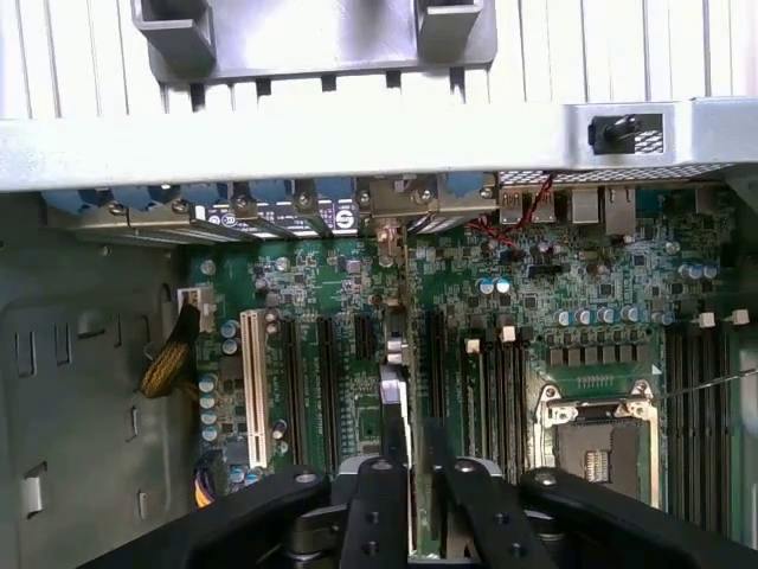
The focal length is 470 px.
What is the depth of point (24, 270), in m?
0.143
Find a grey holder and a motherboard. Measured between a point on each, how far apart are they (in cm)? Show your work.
Grey holder: pixel (201, 40), depth ≈ 25.1 cm
Motherboard: pixel (551, 332), depth ≈ 27.2 cm
Offset in the image plane ≈ 25.4 cm
Depth offset = 27.2 - 25.1 = 2.1 cm
Distance = √(offset in the image plane² + depth offset²) = √(25.4² + 2.1²) = 25.5 cm
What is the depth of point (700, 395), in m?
0.276
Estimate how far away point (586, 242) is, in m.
0.270
